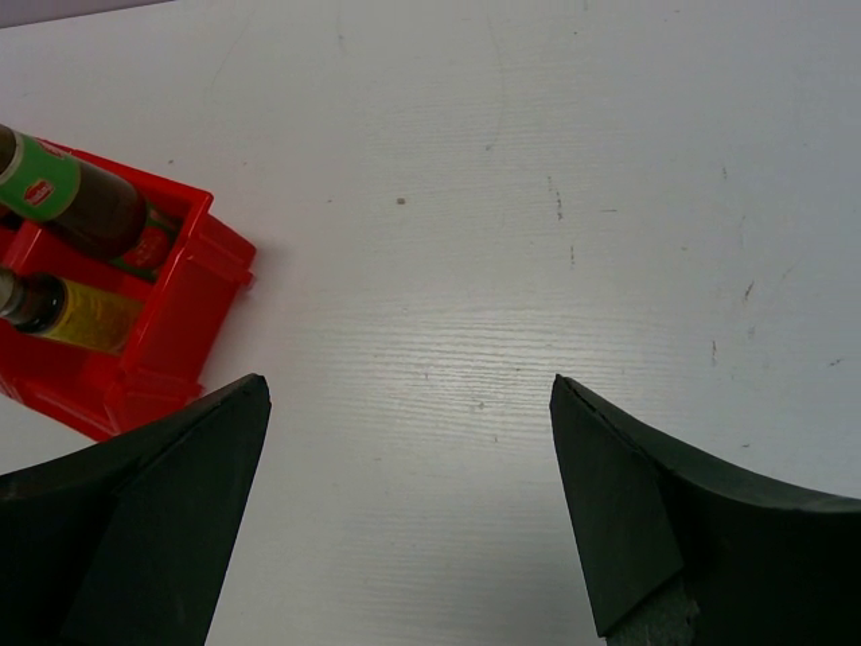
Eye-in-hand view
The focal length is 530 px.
**Question:** Q: lateral offset of the dark-capped bottle at (78, 201) from the end effector's fingertips.
[1] right 19 centimetres
[2] left 19 centimetres
**Answer:** [2] left 19 centimetres

**Question:** How far does the hand need to go straight ahead to be even with the dark-capped bottle at (78, 201)?
[1] 15 centimetres
[2] 9 centimetres
[3] 4 centimetres
[4] 6 centimetres
**Answer:** [1] 15 centimetres

